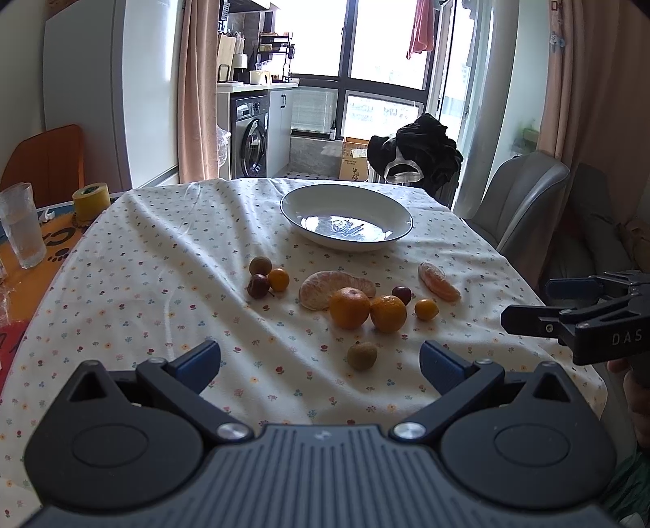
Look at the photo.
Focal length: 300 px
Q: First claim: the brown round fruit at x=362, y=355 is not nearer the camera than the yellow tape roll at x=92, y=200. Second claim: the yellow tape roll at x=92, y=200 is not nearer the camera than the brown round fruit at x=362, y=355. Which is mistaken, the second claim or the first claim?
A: the first claim
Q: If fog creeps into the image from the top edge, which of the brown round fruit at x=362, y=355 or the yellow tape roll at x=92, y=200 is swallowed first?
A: the yellow tape roll
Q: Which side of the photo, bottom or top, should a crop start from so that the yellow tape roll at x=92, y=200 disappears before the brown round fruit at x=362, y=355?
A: top
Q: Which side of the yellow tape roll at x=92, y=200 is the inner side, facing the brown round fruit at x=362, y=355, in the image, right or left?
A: right
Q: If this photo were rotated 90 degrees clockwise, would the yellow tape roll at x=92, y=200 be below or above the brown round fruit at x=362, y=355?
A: above
